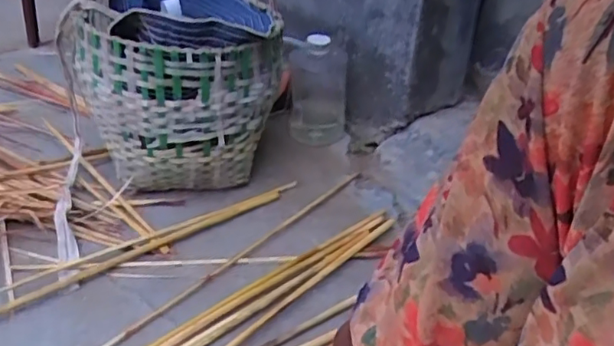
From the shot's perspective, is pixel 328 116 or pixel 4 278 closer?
pixel 4 278

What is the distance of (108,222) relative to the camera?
0.812 m

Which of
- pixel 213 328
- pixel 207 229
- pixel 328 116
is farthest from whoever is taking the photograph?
pixel 328 116

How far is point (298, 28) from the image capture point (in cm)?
108.9

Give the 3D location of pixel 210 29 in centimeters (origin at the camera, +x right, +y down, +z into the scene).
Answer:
(-12.1, -18.0, 72.5)

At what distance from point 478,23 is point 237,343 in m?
0.675

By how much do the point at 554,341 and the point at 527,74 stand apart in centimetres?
10.0

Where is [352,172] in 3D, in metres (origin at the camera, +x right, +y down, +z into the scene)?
(0.077, -0.001, 0.968)

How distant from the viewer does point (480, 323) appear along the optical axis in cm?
24.5

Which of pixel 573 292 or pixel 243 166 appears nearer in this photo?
pixel 573 292

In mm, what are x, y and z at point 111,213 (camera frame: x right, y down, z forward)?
(-278, 58, 823)

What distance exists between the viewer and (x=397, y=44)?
92.5cm

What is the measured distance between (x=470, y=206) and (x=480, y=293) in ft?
0.119

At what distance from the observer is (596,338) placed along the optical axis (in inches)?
7.73

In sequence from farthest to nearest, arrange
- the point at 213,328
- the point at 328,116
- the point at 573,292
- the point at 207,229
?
the point at 328,116 > the point at 207,229 > the point at 213,328 > the point at 573,292

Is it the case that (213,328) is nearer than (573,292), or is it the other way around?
(573,292)

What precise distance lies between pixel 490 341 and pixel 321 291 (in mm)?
498

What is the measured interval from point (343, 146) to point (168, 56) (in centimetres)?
39.5

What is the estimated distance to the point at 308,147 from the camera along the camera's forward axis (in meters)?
1.022

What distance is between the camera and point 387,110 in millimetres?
992

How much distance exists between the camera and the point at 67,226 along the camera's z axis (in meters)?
0.783

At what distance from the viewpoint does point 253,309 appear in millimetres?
698

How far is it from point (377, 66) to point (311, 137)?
0.579 feet
